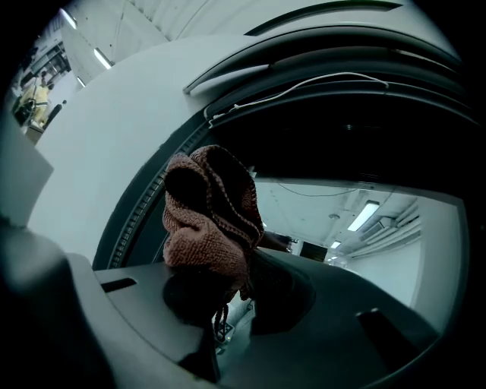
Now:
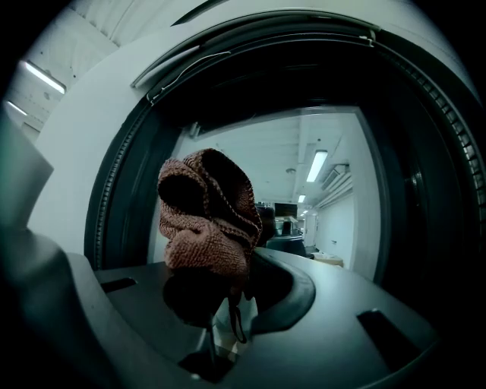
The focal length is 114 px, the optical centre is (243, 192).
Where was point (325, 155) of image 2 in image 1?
[376, 207]
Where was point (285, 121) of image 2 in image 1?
hidden
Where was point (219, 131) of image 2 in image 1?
[291, 182]
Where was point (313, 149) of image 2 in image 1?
[363, 197]
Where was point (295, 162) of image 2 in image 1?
[341, 208]
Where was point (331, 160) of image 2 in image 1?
[378, 212]
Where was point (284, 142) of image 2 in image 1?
hidden
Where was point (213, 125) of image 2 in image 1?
[288, 174]
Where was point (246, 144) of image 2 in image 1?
hidden
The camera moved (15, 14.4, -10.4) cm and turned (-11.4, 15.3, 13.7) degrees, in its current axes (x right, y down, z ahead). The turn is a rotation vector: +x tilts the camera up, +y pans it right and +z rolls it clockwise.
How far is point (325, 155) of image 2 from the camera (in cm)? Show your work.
In image 1: (376, 207)
Lens distortion: too large to triangulate
Depth ≈ 148.8 cm
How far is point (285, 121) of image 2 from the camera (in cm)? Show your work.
In image 1: hidden, so can't triangulate
Depth ≈ 148.6 cm
